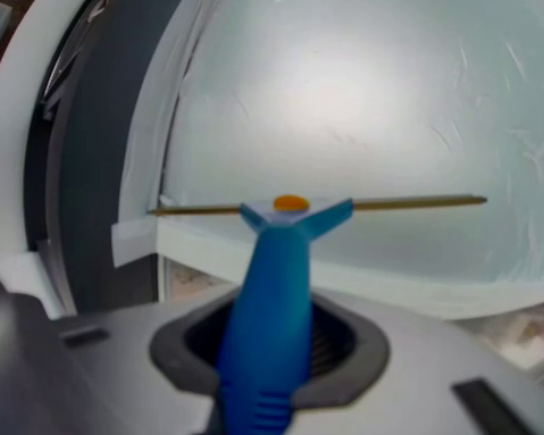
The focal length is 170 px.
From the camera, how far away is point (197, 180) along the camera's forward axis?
18.6 centimetres

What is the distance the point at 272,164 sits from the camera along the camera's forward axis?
6.37 inches

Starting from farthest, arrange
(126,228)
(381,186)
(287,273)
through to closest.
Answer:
1. (126,228)
2. (381,186)
3. (287,273)

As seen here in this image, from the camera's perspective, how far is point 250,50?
148 mm

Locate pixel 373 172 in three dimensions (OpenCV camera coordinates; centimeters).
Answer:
(9.2, -4.0, 13.9)

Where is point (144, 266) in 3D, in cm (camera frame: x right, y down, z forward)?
(-17.4, 7.0, 20.0)

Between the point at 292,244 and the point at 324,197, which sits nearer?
the point at 292,244

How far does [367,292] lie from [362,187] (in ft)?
0.34

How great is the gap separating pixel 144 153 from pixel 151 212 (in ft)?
0.24

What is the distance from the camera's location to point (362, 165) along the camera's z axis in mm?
140

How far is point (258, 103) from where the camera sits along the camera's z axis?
0.16 meters

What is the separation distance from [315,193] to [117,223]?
213 millimetres

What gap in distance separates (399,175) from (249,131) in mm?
153

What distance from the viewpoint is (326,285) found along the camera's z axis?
0.530 feet

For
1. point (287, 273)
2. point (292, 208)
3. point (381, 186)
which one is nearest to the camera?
point (287, 273)

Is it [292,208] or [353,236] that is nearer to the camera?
[292,208]

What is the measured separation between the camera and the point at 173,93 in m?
0.17

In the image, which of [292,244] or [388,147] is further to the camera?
[388,147]

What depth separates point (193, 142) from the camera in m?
0.18

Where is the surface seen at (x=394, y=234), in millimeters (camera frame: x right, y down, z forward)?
(114, 18, 140)

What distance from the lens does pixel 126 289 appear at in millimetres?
175

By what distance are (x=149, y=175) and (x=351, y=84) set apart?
0.808 feet

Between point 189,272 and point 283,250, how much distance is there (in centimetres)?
20.5
